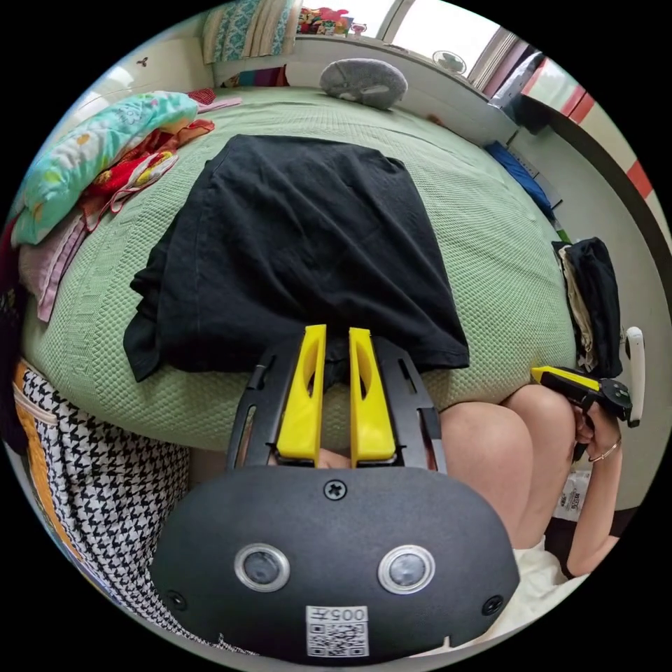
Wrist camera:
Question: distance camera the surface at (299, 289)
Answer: Roughly 191 millimetres

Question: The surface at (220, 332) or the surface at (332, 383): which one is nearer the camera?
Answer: The surface at (220, 332)

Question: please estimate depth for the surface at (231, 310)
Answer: Roughly 170 millimetres

